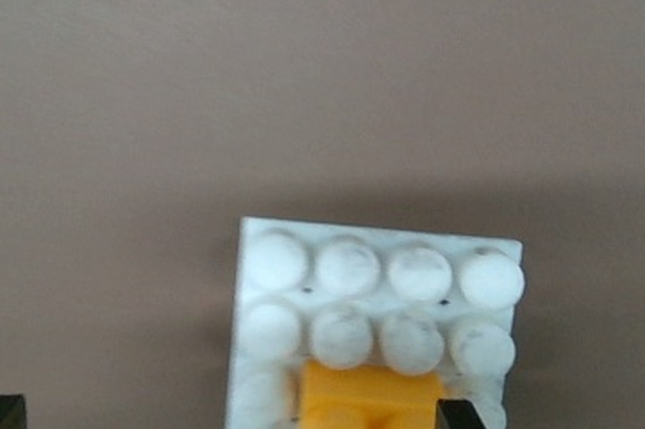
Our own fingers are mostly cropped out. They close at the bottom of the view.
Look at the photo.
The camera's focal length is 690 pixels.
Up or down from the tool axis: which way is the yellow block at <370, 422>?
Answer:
Go down.
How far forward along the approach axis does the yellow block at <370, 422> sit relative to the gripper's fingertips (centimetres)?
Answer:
Around 11.7cm to go.
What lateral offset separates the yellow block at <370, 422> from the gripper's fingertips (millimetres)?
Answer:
Should be 49mm right.
